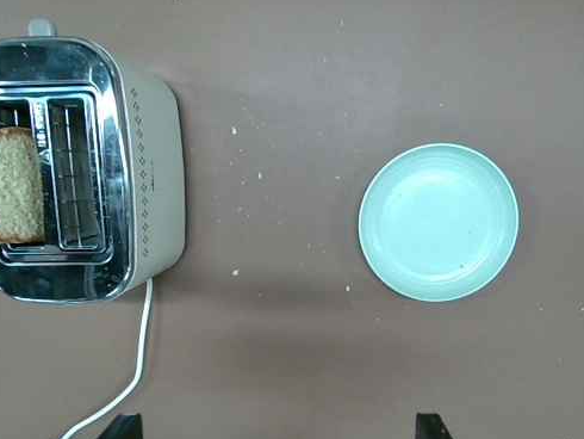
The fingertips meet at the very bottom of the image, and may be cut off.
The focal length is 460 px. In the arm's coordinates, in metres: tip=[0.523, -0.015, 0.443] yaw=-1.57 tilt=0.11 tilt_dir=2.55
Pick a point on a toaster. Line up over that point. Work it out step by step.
Toaster: pixel (100, 117)
Spot straight below the gripper: (323, 233)
Error right in the image: about -0.193 m
Error up in the image: about 0.136 m
Image right, in the arm's axes = (cos(yaw), sin(yaw)) = (cos(-1.57), sin(-1.57)) = (0.001, -1.000)
Image up, in the arm's axes = (-sin(yaw), cos(yaw)) = (1.000, 0.001)
Move = error right * image right + error up * image up = -0.193 * (0.001, -1.000) + 0.136 * (1.000, 0.001) = (0.136, 0.193) m
Target = tip + move = (0.523, -0.015) + (0.136, 0.193) = (0.659, 0.178) m
Distance to move = sqrt(0.136^2 + 0.193^2) = 0.236 m
Lined up to begin with (within 0.02 m)? 0.236 >= 0.02, so no
